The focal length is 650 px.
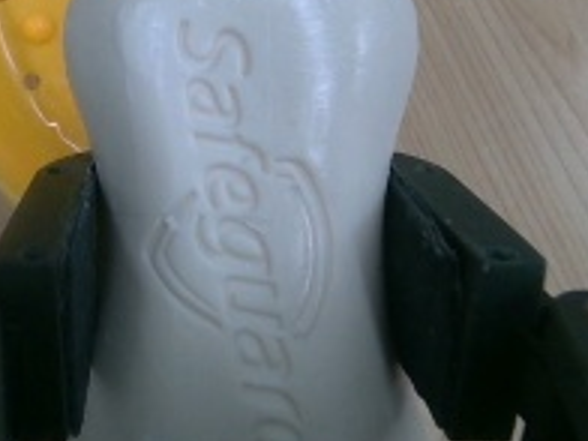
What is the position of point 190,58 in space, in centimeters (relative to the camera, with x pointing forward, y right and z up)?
(6.9, -1.1, 1.7)

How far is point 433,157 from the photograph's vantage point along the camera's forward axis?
205 millimetres

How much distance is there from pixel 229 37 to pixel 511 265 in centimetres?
3.7

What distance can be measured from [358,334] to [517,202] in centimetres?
15.1

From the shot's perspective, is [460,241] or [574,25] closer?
[460,241]

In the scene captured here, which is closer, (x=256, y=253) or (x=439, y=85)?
(x=256, y=253)

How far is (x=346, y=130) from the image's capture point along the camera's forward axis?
0.240ft

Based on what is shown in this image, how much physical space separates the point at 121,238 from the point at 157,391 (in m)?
0.017

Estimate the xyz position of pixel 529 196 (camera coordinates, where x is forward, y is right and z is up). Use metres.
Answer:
(0.214, 0.071, 0.008)

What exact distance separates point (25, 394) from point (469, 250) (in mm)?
48

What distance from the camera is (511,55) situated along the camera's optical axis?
0.217 meters

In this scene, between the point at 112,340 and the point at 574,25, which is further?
the point at 574,25

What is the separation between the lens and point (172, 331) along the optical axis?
69 millimetres

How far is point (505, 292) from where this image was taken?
7.1 centimetres

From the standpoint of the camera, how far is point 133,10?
68mm

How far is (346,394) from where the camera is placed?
0.072 meters

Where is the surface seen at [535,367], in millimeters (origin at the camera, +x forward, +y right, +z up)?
(73, 24, -15)

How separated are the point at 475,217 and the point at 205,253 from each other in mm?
32

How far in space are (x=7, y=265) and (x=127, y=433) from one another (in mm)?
23

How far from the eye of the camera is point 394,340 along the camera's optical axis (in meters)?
0.082

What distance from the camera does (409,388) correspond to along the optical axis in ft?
0.269
